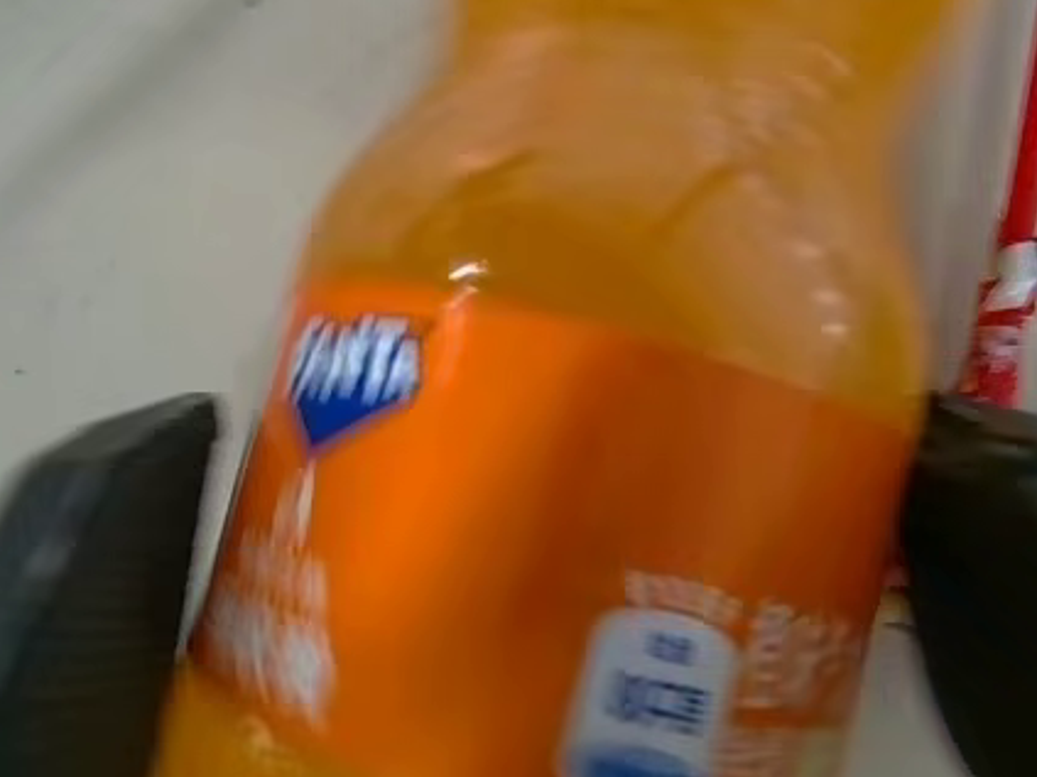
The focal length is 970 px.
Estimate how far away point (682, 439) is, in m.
0.071
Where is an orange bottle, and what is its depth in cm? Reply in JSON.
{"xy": [520, 670], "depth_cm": 6.9}
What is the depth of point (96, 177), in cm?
12.8
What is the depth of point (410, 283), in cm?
7.6
